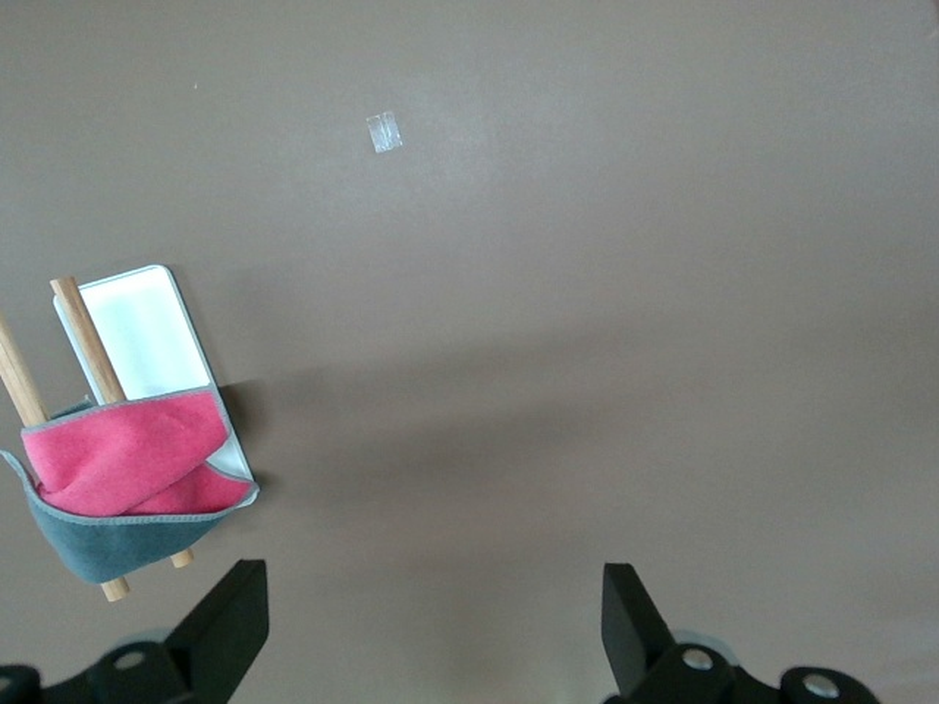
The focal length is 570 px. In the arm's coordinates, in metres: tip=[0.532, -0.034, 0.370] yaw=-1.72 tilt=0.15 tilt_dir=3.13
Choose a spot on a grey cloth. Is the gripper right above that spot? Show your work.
Grey cloth: pixel (103, 549)
Spot straight below the gripper: (453, 330)
Gap right in the picture ≈ -0.261 m
Gap up in the picture ≈ -0.129 m
Picture right, in the arm's axes = (cos(yaw), sin(yaw)) = (cos(-1.72), sin(-1.72)) = (-0.149, -0.989)
Picture up, in the arm's axes = (-sin(yaw), cos(yaw)) = (0.989, -0.149)
Move = gap right × picture right + gap up × picture up = -0.261 × (-0.149, -0.989) + (-0.129) × (0.989, -0.149) = (-0.089, 0.277) m
New position = tip + move = (0.532, -0.034) + (-0.089, 0.277) = (0.443, 0.243) m
Length of the move = √((-0.089)² + 0.277²) = 0.291 m
Lined up (within 0.02 m)? 0.291 ≥ 0.02, so no
